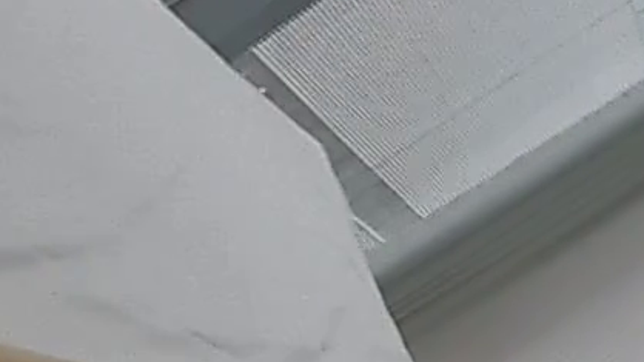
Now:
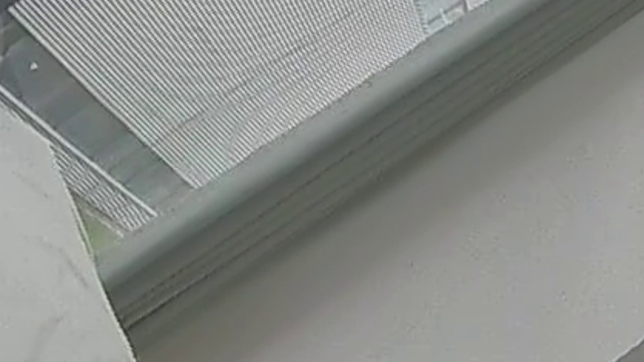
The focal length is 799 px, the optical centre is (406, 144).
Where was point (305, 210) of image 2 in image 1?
[558, 221]
